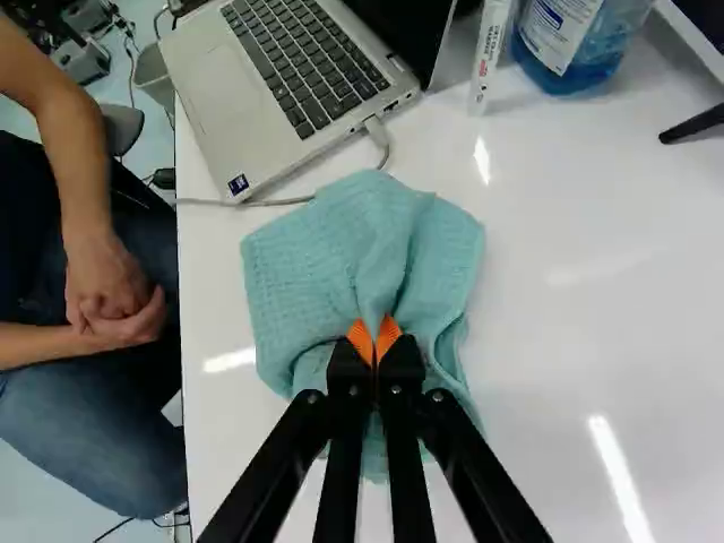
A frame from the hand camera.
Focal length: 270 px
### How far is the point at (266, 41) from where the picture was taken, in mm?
308 mm.

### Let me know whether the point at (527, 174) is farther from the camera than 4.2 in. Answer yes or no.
Yes.

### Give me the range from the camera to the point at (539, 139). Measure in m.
0.234 m.

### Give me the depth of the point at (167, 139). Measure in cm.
145.5 cm.

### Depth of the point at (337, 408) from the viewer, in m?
0.118 m.

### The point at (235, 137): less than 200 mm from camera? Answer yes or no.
No.

